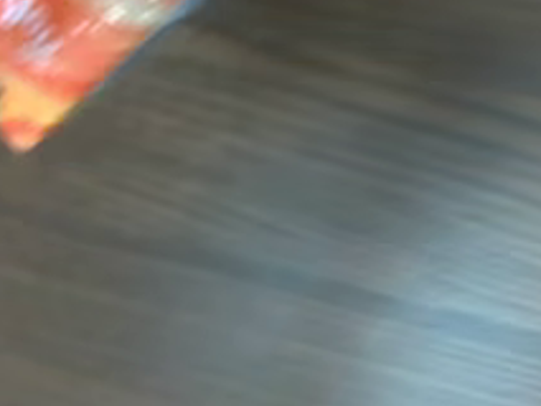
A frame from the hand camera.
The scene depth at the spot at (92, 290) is 0.287 meters.
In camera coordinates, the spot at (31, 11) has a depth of 0.215 meters.
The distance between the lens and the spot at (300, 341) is 0.274 meters.
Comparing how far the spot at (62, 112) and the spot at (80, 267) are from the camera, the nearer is the spot at (62, 112).
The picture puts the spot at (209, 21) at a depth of 0.233 meters.
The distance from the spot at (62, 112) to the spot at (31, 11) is 0.027 meters.
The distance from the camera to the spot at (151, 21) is 0.208 meters.
